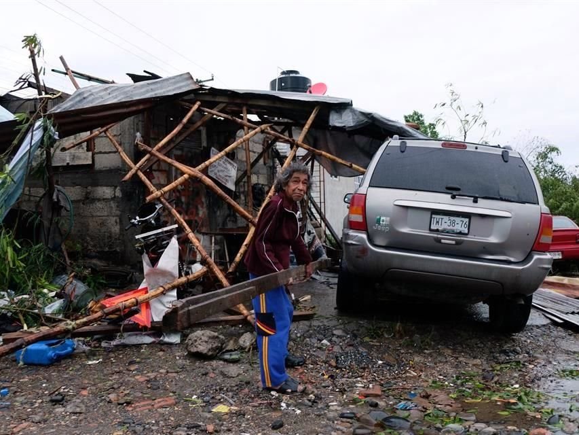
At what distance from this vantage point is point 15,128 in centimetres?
547

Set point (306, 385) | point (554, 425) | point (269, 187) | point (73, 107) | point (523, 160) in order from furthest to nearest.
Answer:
point (269, 187)
point (73, 107)
point (523, 160)
point (306, 385)
point (554, 425)

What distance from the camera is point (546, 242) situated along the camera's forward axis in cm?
435

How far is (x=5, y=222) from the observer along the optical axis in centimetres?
700

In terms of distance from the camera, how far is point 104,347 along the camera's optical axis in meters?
4.72

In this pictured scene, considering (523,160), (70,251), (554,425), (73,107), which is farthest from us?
(70,251)

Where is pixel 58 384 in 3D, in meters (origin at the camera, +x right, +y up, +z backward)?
(-1.77, -1.28, -3.89)

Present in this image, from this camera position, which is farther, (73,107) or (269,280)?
(73,107)

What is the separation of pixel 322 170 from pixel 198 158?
7.15 metres

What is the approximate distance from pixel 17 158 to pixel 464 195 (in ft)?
14.7

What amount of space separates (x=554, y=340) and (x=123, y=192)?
6001 mm

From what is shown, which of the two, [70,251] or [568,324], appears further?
[70,251]

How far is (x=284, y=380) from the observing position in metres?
3.64

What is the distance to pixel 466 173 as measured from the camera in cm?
466

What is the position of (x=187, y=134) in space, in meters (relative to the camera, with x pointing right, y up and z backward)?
(-1.33, 1.09, -6.60)

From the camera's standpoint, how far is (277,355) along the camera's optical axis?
3.57 metres

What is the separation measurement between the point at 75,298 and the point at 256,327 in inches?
113

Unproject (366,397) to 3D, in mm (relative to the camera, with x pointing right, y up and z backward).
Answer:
(548, -1288, -3602)

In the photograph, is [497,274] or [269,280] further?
[497,274]

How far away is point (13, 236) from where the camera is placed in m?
5.34

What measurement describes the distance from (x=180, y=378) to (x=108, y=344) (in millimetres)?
1187

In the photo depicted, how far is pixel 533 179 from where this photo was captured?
4651mm

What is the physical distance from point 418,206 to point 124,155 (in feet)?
13.3
